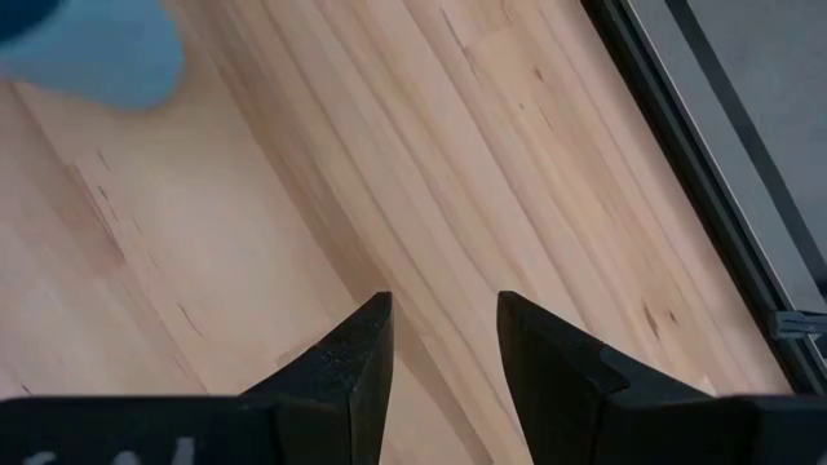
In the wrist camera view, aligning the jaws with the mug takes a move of 6.2 inches to the left and 2.7 inches up.
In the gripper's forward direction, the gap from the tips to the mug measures 4.5 inches.
